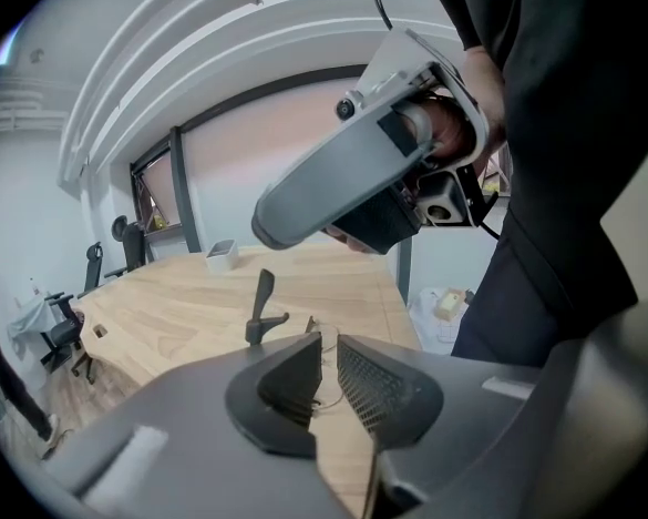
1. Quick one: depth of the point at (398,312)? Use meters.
About 0.265 m.
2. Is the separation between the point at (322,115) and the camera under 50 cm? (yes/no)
no
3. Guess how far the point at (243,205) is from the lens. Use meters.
I'd say 1.190 m.
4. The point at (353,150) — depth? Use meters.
Roughly 0.071 m.
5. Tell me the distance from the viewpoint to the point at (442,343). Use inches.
Roughly 33.5 in from the viewpoint.
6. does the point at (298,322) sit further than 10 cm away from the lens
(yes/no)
yes
